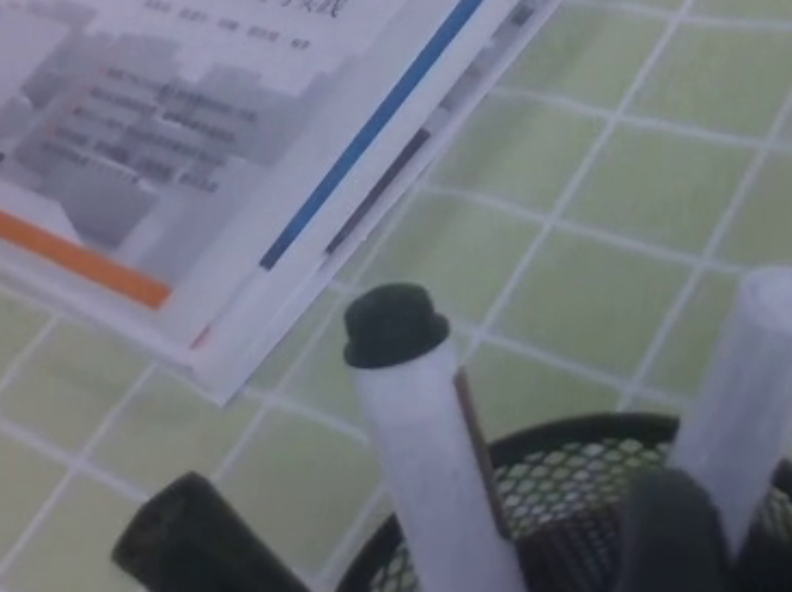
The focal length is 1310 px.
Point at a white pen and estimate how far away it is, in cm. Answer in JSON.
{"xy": [400, 352], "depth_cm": 18.3}
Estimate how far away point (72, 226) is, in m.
0.38
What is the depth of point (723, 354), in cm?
17.2
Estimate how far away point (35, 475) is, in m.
0.38
